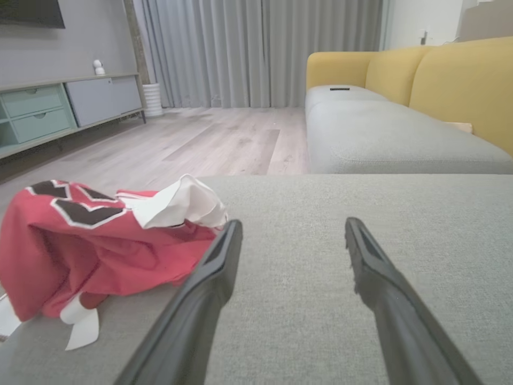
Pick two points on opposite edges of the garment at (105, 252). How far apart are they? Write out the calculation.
Real span ≈ 10.3 cm
Endpoints: (90, 188), (116, 294)
Apparent span = √((116 − 90)² + (294 − 188)²) = 109 px
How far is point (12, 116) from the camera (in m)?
1.445
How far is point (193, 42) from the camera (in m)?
3.423
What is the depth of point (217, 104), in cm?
379.1
